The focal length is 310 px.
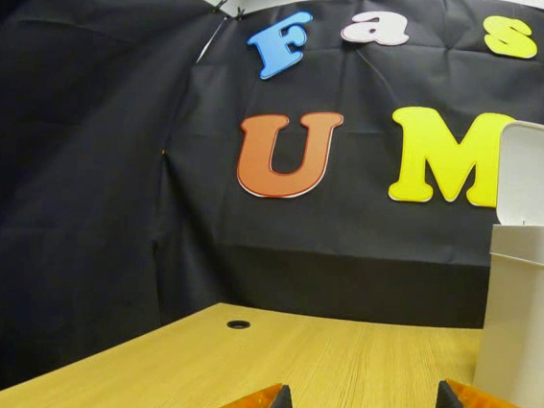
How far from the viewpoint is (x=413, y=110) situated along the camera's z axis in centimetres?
71.1

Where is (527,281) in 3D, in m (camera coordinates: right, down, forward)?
(0.246, 0.077, 0.213)

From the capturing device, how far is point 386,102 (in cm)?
75.2

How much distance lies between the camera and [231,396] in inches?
12.86

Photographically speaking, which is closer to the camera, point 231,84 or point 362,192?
point 362,192

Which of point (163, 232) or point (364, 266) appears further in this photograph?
point (163, 232)

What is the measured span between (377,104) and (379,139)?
12.4cm

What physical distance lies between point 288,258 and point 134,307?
50.4 cm

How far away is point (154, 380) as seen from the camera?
35.6 centimetres

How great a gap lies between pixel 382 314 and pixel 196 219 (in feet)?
1.97

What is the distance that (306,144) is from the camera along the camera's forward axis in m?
0.83

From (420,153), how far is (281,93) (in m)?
0.47

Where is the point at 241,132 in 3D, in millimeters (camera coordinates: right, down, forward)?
(-103, -245, 918)

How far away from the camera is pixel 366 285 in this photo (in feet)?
2.27

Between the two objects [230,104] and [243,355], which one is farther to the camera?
[230,104]

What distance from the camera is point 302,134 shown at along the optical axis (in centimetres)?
84.2

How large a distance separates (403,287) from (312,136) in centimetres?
51.2

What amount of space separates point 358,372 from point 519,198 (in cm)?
38.5

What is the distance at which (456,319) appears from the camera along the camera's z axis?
0.58 m

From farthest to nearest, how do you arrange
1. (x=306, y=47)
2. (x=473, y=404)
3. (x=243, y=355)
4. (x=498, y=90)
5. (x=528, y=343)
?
(x=306, y=47) → (x=498, y=90) → (x=243, y=355) → (x=528, y=343) → (x=473, y=404)

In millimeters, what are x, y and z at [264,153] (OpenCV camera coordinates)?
(-28, -164, 870)

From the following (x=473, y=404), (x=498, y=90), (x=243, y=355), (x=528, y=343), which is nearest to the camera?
(x=473, y=404)

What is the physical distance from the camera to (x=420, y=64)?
72.2cm
